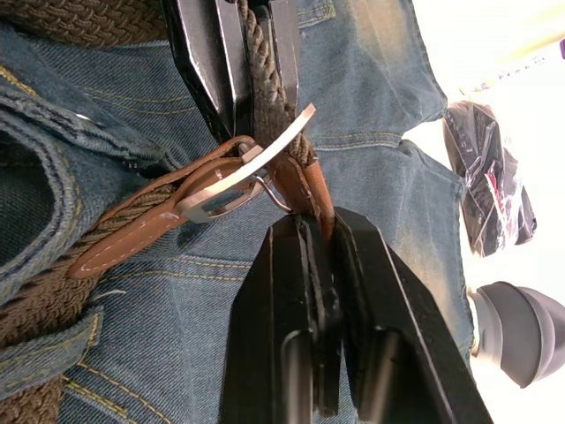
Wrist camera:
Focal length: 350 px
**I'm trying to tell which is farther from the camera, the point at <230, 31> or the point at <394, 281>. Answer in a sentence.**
The point at <230, 31> lies farther out.

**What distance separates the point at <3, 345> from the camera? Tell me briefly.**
Somewhere near 8.3 centimeters.

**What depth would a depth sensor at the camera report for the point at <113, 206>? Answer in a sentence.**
I'd estimate 8.1 centimeters.

